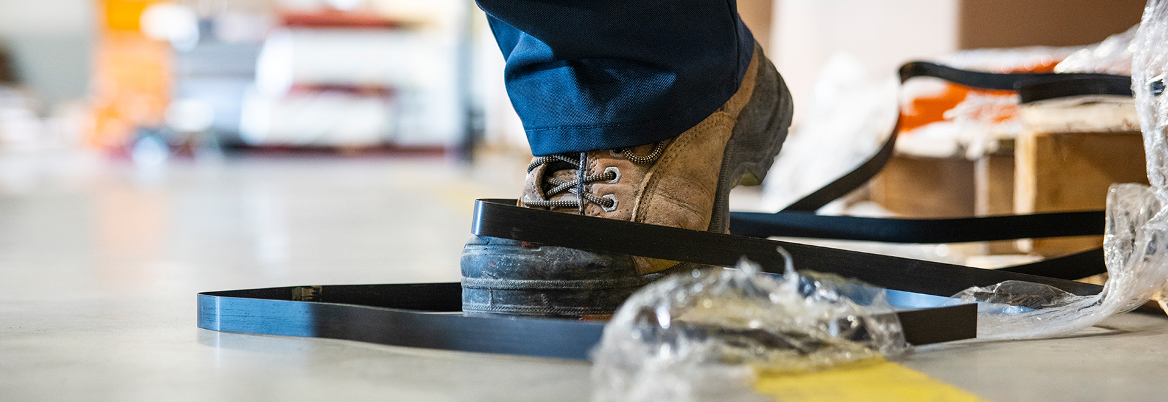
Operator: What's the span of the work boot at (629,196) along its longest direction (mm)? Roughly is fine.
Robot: Around 284 millimetres long.
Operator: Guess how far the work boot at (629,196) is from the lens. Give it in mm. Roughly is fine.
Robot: It's about 777 millimetres away.
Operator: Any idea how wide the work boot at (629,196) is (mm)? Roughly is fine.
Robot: That'd be about 105 millimetres.
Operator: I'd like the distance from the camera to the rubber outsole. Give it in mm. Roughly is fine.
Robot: I'd estimate 755 millimetres.
